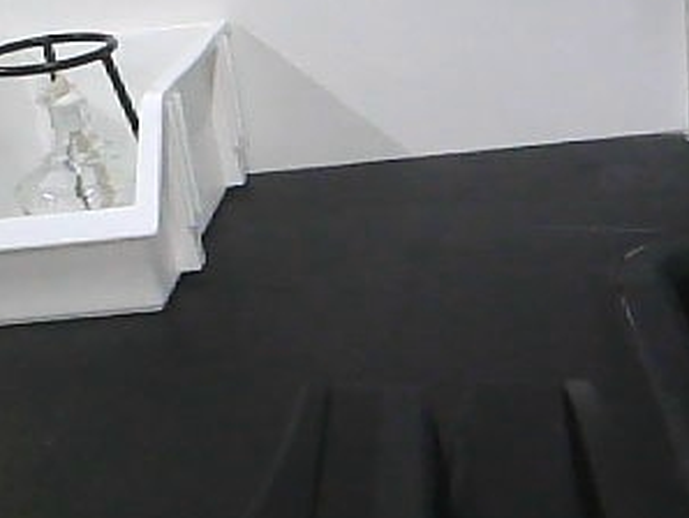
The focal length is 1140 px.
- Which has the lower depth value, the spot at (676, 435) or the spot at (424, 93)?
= spot at (676, 435)
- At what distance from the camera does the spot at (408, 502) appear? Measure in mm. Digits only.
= 96
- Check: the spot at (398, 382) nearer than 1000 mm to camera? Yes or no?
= Yes
